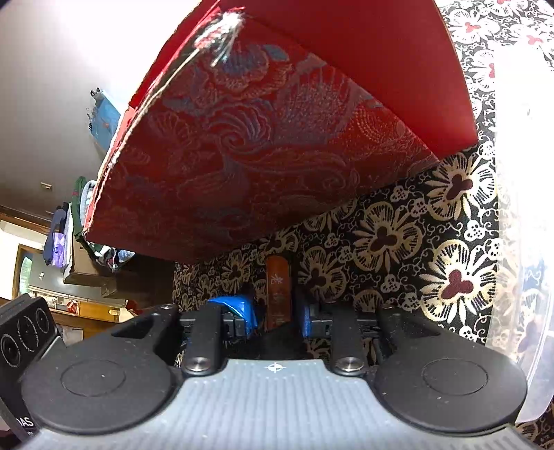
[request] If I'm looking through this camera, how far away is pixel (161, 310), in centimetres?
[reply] approximately 8.5 cm
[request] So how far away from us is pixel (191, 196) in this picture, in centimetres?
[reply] approximately 13.8 cm
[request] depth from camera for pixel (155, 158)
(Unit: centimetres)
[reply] approximately 10.3 cm
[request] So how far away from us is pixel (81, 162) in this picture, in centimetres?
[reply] approximately 95.2 cm
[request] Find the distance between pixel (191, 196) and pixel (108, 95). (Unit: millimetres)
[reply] approximately 775 mm
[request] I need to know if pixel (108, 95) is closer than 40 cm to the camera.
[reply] nope
